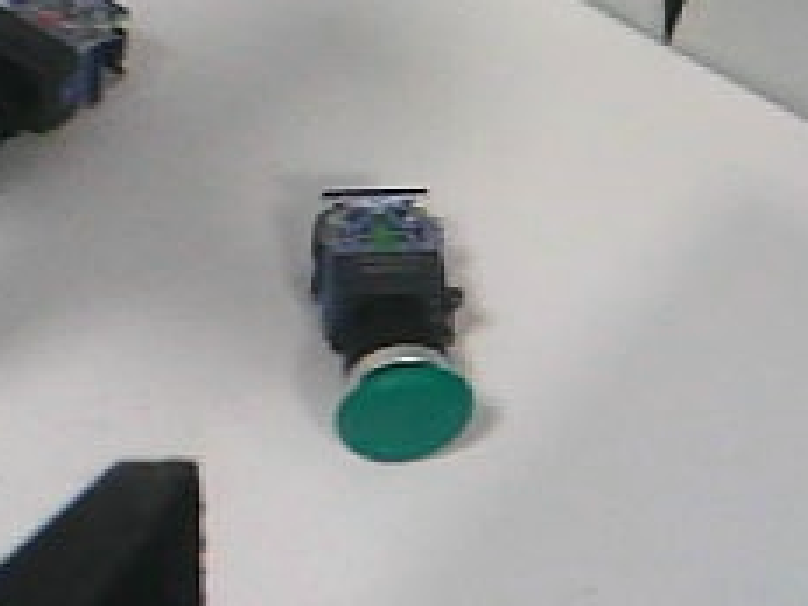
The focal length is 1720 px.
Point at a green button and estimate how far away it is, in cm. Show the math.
Pixel: (407, 408)
Edge pixels: (337, 411), (470, 411)
Apparent size = 470 − 337 = 133 px
Physical size ≈ 3.6 cm
Distance = focal length × physical size / apparent size = 1720 × 3.6 / 133 = 46.6 cm
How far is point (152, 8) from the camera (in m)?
0.584
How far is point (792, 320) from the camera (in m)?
0.550
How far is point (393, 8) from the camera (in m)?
0.607
